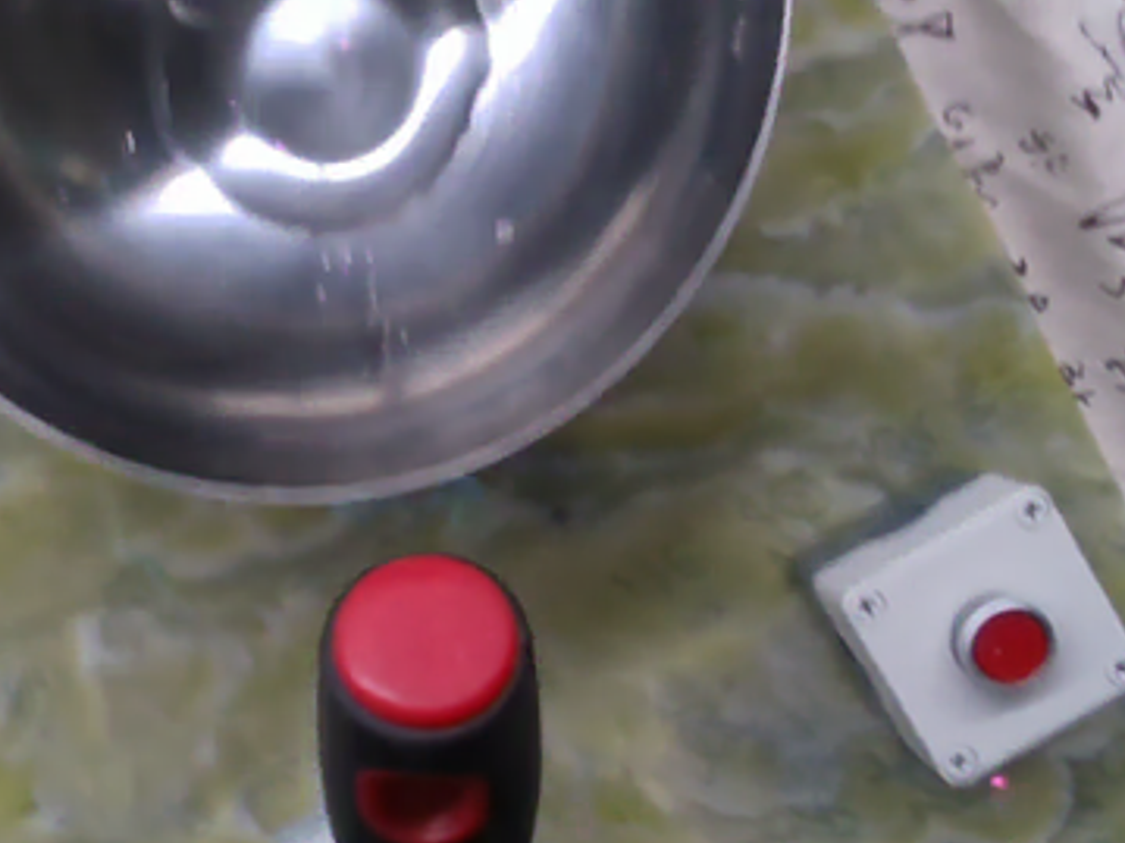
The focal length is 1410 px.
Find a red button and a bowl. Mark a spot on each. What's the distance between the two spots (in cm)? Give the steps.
Red button: pixel (1010, 637), depth ~ 44.6 cm
Bowl: pixel (286, 214), depth ~ 51.2 cm
Difference across the image ~ 27.8 cm
Depth difference = 51.2 - 44.6 = 6.6 cm
Total distance = sqrt(difference across the image**2 + depth difference**2) = sqrt(27.8**2 + 6.6**2) = 28.6 cm
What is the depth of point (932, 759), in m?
0.47
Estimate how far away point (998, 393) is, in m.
0.53
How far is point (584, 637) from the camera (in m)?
0.54
